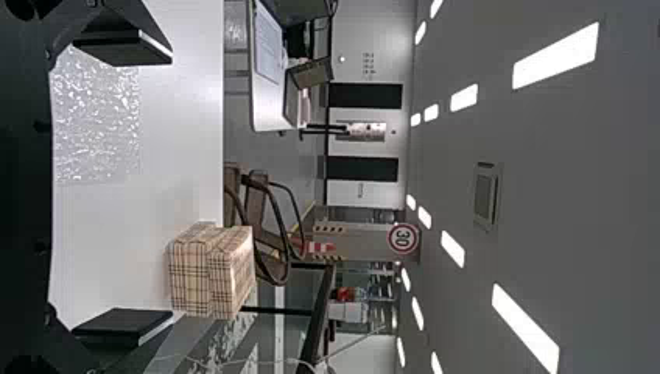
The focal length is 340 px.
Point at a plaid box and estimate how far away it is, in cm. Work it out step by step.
Pixel: (232, 254)
Endpoints: (229, 230), (235, 315)
Span in the image = sqrt((235 - 229)^2 + (315 - 230)^2) = 85 px
Actual span ≈ 12.4 cm
Depth = focal length * actual span / span in the image = 340 * 12.4 / 85 = 49.6 cm
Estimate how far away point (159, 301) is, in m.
0.452
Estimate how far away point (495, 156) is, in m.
3.992
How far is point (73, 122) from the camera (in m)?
0.255
